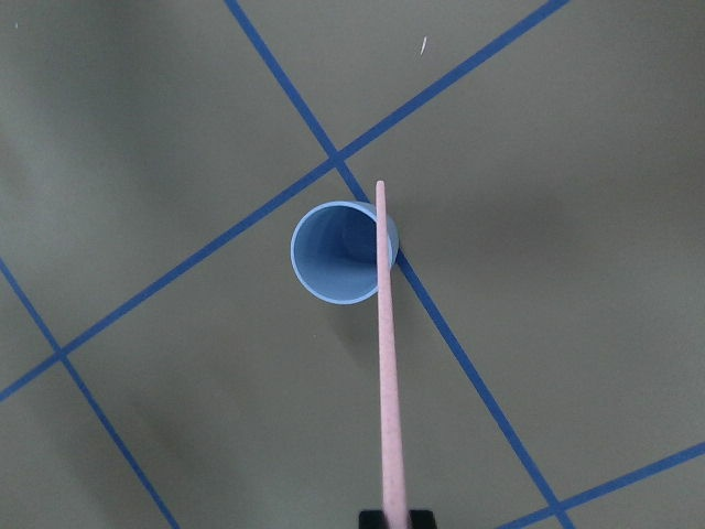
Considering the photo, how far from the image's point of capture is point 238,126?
495 mm

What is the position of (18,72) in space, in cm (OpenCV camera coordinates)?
(-35.7, -20.3, 53.8)

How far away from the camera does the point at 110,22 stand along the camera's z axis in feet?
1.65

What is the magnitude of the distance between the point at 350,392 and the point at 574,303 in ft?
0.76

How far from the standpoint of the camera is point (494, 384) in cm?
48.5

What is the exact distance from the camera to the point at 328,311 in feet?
1.67

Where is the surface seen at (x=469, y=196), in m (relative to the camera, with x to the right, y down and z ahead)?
(0.104, -0.060, 0.459)

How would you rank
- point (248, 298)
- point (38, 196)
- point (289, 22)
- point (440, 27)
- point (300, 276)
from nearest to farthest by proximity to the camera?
point (300, 276)
point (440, 27)
point (289, 22)
point (248, 298)
point (38, 196)

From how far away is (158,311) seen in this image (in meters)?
0.56

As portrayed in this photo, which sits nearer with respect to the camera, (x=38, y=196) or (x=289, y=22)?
(x=289, y=22)

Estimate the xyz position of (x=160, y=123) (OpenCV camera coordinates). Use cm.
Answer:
(-19.5, -14.0, 51.2)

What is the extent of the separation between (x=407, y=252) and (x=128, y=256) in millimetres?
302

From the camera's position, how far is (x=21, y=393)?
0.62 m

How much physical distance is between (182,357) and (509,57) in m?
0.44

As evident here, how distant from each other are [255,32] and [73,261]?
0.32m

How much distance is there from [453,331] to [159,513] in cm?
42.0

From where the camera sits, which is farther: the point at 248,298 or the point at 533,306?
the point at 248,298

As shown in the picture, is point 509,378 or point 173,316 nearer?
point 509,378

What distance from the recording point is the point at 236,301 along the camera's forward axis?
0.53m

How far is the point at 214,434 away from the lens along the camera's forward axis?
0.57 m

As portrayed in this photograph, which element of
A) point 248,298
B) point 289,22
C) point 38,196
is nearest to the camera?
point 289,22

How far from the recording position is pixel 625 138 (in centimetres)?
42.1

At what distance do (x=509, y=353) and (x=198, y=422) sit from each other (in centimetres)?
34.6
